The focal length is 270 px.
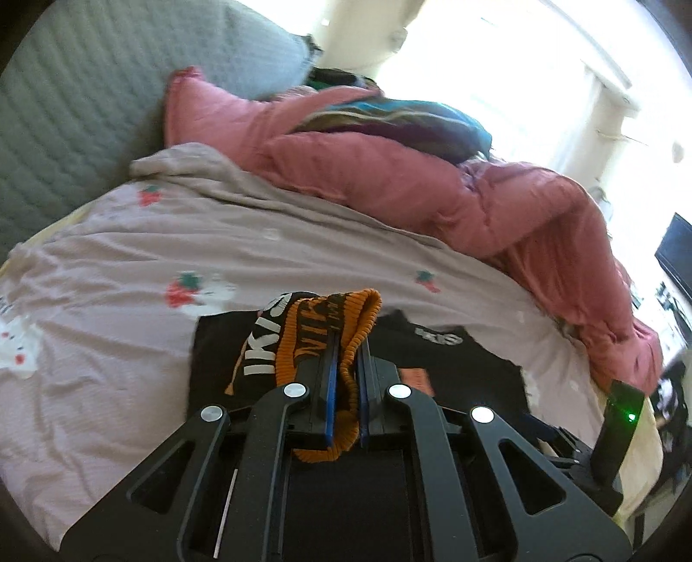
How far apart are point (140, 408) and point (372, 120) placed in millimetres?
692

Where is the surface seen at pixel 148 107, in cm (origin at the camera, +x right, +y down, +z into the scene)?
(-47.9, -41.0, 41.4)

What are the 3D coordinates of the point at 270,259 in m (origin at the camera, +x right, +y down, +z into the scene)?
(-0.117, -0.027, 0.409)

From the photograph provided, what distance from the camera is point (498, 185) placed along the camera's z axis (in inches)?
22.46

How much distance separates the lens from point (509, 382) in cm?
37.5

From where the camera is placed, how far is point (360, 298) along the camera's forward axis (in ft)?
0.365

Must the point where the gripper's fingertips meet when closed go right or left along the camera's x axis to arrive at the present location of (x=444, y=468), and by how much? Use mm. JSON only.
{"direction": "right", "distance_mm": 23}

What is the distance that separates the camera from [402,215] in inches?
22.59

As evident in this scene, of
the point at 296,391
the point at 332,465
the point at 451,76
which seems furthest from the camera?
the point at 451,76

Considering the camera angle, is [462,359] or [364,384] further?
[462,359]

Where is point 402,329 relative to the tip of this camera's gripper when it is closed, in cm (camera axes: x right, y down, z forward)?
(8.6, 4.5, 25.9)

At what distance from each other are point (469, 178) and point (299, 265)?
1.682ft

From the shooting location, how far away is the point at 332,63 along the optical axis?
1930 millimetres

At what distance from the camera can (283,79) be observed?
3.512ft

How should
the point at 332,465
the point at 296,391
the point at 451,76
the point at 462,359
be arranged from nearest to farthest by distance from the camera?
the point at 296,391 < the point at 332,465 < the point at 462,359 < the point at 451,76

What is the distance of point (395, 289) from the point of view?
460 mm

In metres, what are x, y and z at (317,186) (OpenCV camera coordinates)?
(-0.057, -0.185, 0.526)

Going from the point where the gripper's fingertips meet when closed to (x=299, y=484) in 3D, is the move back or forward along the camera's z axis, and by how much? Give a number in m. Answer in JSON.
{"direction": "forward", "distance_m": 0.047}

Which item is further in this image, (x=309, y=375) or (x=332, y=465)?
(x=332, y=465)

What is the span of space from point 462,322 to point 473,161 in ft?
1.643

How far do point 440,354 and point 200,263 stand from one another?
0.381 meters

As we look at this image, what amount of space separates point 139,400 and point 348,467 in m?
0.216

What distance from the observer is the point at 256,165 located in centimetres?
52.4

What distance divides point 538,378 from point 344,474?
0.455m

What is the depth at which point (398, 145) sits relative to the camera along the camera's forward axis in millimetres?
570

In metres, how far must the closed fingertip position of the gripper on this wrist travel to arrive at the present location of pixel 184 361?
0.211

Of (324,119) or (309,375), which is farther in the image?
(324,119)
